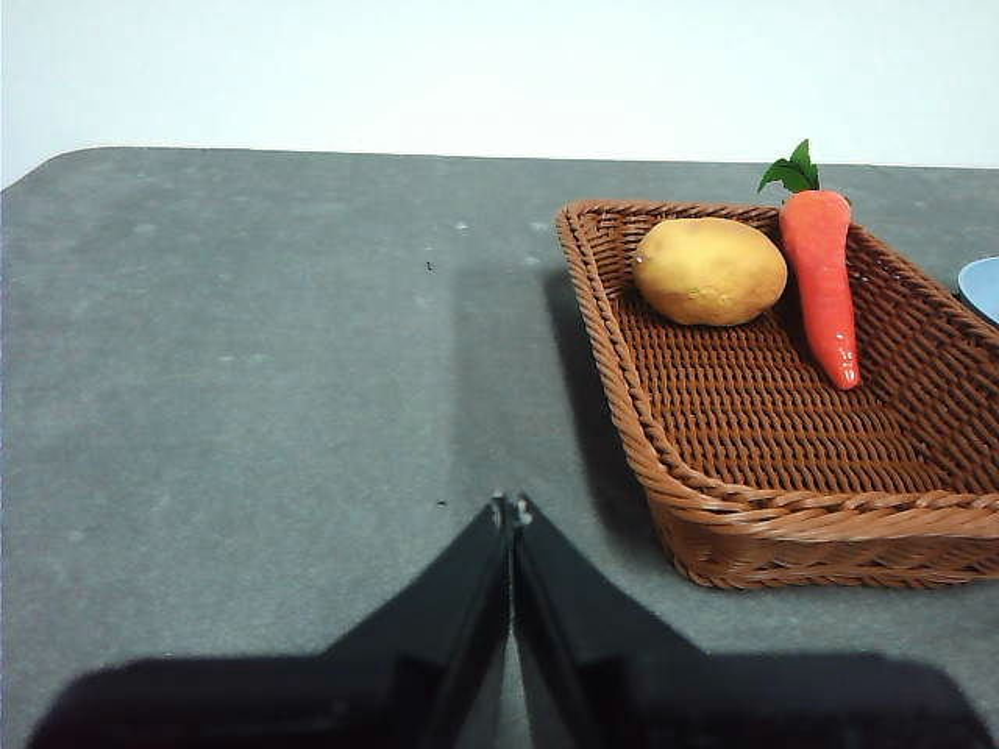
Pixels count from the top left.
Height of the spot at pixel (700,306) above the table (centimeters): 3.2
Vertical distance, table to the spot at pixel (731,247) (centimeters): 6.3
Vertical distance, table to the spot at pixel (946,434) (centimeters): 2.0
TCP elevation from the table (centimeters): 11.7
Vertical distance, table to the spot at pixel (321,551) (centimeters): 0.0
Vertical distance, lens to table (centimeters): 20.8
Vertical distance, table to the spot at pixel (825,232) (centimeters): 6.6
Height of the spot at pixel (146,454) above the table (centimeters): 0.0
